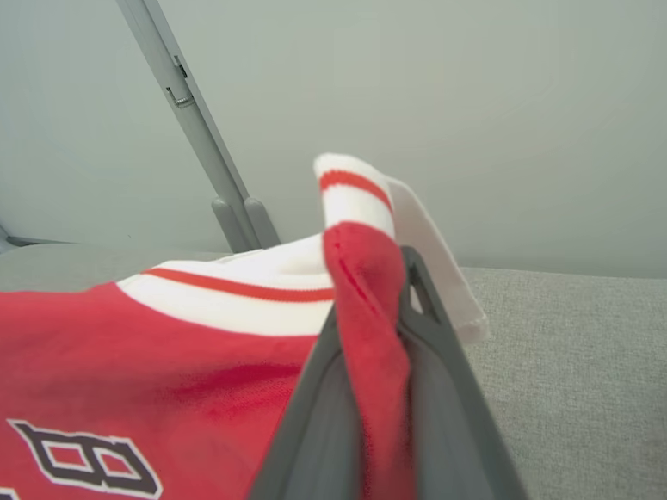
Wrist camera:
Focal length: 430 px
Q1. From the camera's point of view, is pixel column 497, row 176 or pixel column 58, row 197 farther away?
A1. pixel column 58, row 197

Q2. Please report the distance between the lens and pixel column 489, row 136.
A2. 49.5 centimetres

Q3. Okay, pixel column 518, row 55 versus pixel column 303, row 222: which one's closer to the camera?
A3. pixel column 518, row 55

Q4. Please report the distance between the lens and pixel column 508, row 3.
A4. 39.5 centimetres

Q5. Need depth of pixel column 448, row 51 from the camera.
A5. 45.3 centimetres

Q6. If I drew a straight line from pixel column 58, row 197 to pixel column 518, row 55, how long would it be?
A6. 101.4 centimetres

